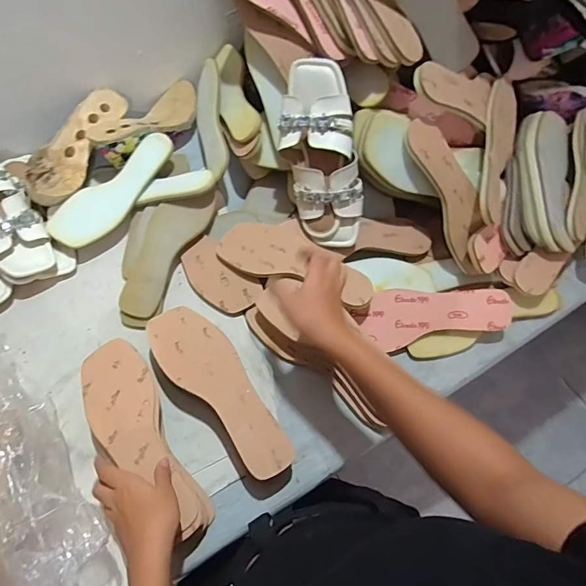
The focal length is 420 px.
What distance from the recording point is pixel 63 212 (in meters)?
0.63

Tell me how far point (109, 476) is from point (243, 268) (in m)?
0.33

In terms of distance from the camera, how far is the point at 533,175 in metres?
0.67

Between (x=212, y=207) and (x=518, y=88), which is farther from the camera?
(x=518, y=88)

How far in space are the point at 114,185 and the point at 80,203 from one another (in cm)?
6.0

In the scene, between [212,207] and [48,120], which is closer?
[212,207]

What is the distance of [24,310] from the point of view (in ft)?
1.98

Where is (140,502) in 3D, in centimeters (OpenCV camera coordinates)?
(-15.3, 21.0, 40.5)

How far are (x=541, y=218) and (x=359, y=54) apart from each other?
348 millimetres

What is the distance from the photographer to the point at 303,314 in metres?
0.47

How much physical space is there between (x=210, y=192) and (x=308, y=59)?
227 millimetres

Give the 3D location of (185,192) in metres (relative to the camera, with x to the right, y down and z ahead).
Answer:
(-0.169, -0.156, 0.649)

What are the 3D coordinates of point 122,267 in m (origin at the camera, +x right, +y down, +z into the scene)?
(-0.264, -0.039, 0.633)

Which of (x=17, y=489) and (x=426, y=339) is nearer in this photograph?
(x=17, y=489)

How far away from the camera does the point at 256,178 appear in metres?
0.72

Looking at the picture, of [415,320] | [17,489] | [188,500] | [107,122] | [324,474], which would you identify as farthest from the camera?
[107,122]

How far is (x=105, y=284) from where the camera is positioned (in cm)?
62.8

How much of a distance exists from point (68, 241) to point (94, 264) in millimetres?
52

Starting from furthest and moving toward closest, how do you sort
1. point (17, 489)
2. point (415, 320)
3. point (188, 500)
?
point (415, 320) > point (188, 500) > point (17, 489)

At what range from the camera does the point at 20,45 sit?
26.76 inches

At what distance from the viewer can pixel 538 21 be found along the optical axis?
0.65m

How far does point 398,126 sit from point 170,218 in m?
0.35

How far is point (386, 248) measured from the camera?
0.68 metres
